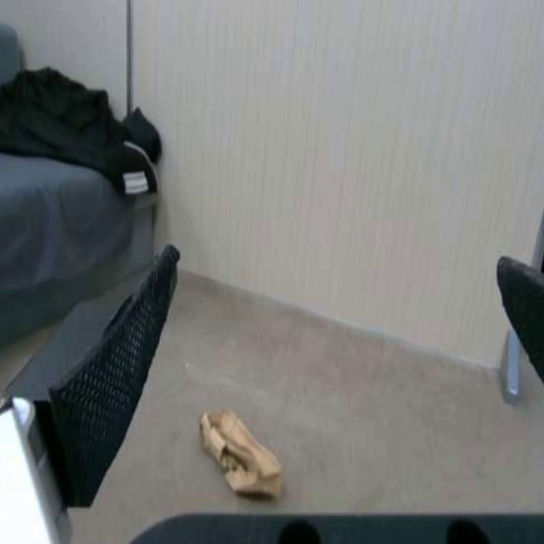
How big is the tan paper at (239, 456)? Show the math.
True size: about 18.4 cm
Opposite edges: (202, 416), (276, 497)
Size in pixels = sqrt((276 - 202)^2 + (497 - 416)^2) = 110 px
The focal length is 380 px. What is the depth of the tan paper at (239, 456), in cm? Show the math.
Depth = focal length * true size / size in pixels = 380 * 18.4 / 110 = 63.6 cm
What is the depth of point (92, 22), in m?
1.217
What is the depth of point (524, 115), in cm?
100.5
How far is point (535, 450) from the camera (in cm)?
86.7
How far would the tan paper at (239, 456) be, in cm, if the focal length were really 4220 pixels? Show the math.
Depth = focal length * true size / size in pixels = 4220 * 18.4 / 110 = 705.9 cm
